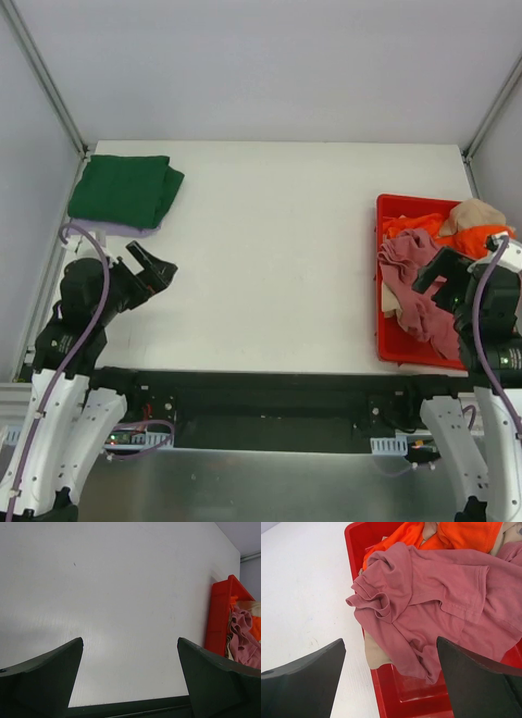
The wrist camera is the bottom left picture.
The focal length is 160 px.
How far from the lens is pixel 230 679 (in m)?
0.07

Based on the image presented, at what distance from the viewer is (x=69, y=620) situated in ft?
1.00

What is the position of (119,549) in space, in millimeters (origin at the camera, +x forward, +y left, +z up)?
(379, 27, 174)

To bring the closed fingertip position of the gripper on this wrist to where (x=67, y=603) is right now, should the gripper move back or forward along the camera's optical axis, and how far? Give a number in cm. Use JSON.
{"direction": "forward", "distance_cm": 15.5}

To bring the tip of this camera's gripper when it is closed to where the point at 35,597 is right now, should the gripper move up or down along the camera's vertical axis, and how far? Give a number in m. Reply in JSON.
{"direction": "up", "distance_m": 0.062}

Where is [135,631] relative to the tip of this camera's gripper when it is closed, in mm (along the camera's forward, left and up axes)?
(250, -13, -3)

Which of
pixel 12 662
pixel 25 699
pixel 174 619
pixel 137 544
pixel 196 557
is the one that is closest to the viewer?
pixel 25 699

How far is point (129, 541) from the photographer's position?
39.8 cm

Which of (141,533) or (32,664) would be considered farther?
(141,533)

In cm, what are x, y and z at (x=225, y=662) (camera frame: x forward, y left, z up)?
(8.8, -5.2, -2.1)

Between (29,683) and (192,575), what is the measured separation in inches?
23.38

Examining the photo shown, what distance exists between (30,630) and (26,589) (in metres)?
0.07

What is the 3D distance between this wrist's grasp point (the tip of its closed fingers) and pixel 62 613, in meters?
0.20

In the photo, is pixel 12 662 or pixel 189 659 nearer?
pixel 189 659

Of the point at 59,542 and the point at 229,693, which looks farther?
the point at 59,542

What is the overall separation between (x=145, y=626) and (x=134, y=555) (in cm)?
18.3

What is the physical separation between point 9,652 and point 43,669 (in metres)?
0.22

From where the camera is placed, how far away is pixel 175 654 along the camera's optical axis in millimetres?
490

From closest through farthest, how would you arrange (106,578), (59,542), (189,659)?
(189,659) < (59,542) < (106,578)

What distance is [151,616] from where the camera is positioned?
0.43 m

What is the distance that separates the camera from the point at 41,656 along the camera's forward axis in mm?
99

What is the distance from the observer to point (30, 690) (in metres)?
0.07

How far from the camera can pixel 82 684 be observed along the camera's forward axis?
1.040 feet

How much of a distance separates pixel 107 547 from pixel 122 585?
9.0 centimetres

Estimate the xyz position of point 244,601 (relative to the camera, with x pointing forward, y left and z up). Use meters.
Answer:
(0.710, -0.506, 0.097)

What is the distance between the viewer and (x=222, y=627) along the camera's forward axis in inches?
21.87

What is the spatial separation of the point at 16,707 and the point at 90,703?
29.0 centimetres
